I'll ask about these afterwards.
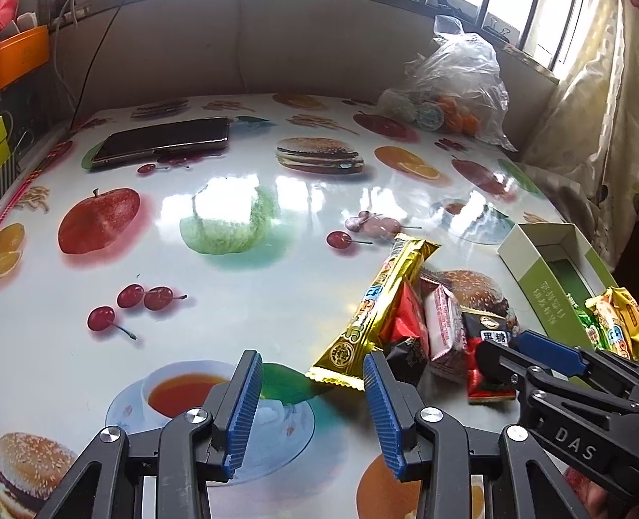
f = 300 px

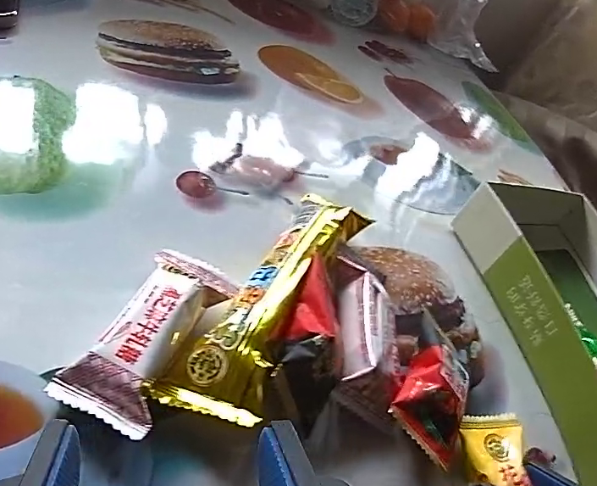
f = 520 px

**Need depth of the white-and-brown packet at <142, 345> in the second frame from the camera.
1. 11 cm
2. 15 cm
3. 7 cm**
2

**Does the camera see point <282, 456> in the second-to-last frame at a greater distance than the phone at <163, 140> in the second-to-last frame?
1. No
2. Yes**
1

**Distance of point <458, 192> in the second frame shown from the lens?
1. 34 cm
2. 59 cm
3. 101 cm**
1

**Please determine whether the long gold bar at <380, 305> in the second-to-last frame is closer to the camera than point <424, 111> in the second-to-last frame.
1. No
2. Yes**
2

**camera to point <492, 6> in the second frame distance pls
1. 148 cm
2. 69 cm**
2

